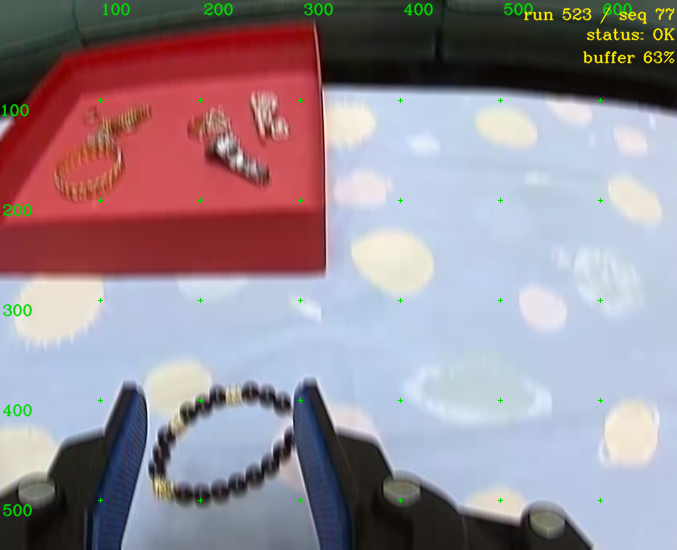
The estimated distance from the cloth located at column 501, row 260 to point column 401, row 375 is 10cm.
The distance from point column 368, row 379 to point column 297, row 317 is 5cm.
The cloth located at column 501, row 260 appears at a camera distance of 28cm.
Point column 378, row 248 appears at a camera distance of 28cm.
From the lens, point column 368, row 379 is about 23cm away.
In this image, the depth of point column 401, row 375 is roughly 23cm.
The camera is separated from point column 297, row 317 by 25cm.
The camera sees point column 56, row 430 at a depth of 21cm.
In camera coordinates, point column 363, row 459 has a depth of 9cm.
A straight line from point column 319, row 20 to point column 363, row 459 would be 86cm long.
